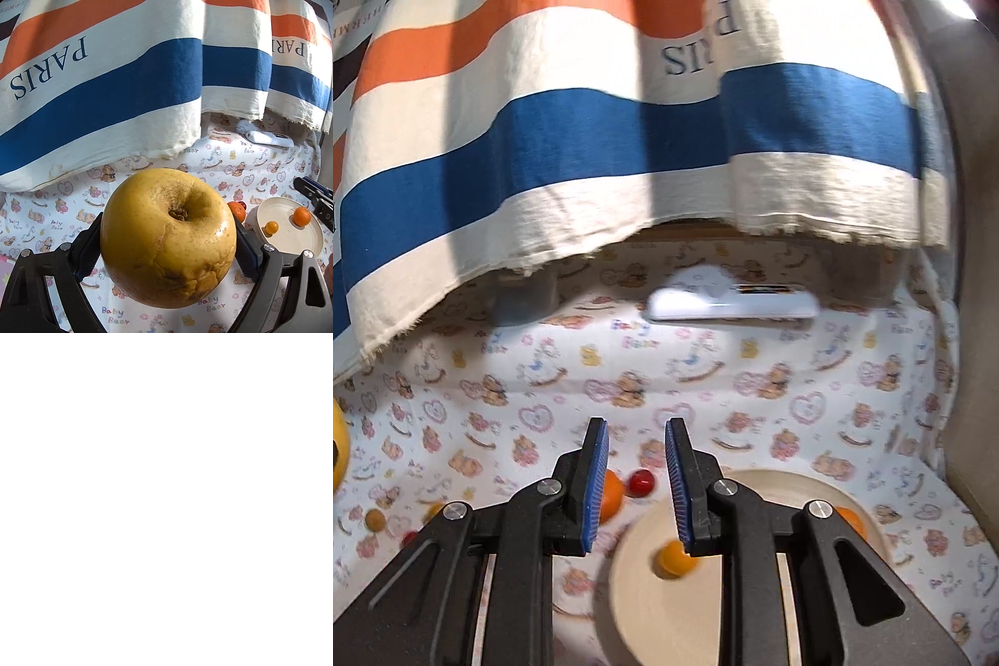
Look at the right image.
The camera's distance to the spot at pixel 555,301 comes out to 28.5 centimeters.
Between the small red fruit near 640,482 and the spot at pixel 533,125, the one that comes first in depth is the spot at pixel 533,125.
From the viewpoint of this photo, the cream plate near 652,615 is 13.7 centimeters away.
